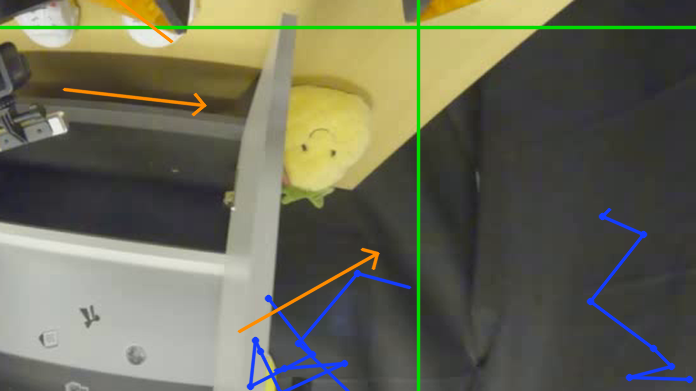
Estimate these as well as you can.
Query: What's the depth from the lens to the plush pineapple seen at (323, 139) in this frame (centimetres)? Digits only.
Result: 63.9
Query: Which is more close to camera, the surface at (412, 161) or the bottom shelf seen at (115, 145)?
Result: bottom shelf seen at (115, 145)
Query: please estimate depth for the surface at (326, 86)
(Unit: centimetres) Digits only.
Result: 65.8
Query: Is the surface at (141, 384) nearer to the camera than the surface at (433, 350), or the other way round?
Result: surface at (141, 384)
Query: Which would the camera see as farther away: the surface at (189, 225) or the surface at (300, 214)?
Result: surface at (300, 214)
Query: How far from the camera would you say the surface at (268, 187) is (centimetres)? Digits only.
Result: 27.6
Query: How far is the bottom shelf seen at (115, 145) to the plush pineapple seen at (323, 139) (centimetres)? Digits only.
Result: 33.7
